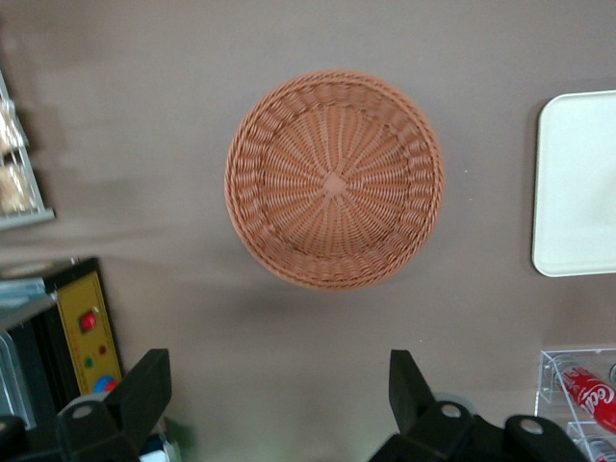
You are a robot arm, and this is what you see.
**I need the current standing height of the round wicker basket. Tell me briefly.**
It's 5.7 centimetres tall.

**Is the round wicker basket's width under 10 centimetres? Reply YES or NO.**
NO

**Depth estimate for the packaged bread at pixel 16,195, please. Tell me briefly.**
Roughly 53.4 centimetres from the viewpoint.

